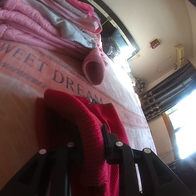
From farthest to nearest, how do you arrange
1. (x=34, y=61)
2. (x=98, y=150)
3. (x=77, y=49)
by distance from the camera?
1. (x=77, y=49)
2. (x=34, y=61)
3. (x=98, y=150)

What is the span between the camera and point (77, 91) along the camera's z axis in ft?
0.86

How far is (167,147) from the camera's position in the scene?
5.688ft

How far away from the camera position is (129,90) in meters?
1.02

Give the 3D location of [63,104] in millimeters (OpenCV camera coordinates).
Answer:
(-42, 8, 107)

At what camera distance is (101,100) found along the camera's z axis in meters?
0.35

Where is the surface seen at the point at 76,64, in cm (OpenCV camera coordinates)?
(-8.2, -13.0, 33.6)

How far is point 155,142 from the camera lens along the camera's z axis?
6.726 feet

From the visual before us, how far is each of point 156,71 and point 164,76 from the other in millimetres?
450

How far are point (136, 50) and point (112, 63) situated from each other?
3.511 ft

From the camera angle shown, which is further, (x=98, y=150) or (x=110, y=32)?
(x=110, y=32)

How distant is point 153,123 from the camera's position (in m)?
2.33

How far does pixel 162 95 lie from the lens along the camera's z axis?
2336 millimetres

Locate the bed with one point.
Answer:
(11,98)

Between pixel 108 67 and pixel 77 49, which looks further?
pixel 108 67

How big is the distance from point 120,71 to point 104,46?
1.347ft

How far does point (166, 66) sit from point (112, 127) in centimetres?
307.3

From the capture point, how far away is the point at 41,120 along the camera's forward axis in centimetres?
12.8
